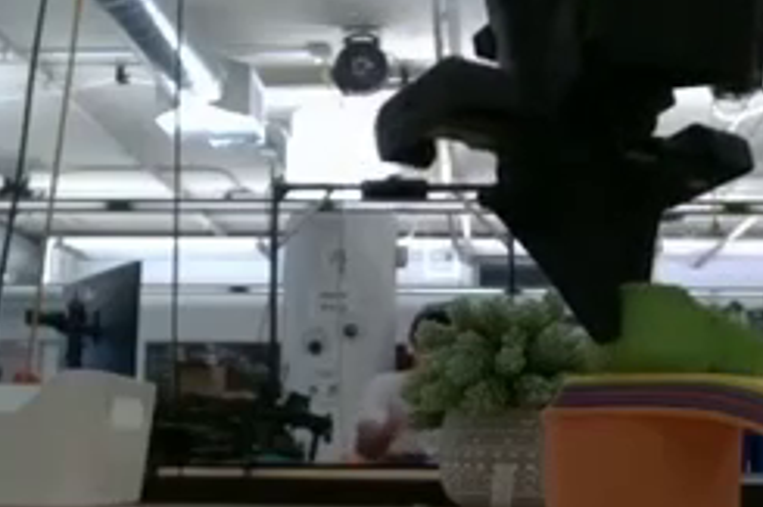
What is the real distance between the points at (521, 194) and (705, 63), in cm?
8.7
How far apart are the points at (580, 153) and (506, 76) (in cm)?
4.3
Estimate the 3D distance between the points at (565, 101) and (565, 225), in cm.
4.9
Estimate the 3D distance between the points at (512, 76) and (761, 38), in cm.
10.2
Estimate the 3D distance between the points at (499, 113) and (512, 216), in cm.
7.3
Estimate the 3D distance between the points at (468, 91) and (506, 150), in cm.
5.6
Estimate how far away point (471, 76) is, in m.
0.349
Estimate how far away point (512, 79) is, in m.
0.361
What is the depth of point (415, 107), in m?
0.364
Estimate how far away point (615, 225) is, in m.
0.430
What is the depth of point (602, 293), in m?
0.400
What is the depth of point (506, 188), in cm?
40.3
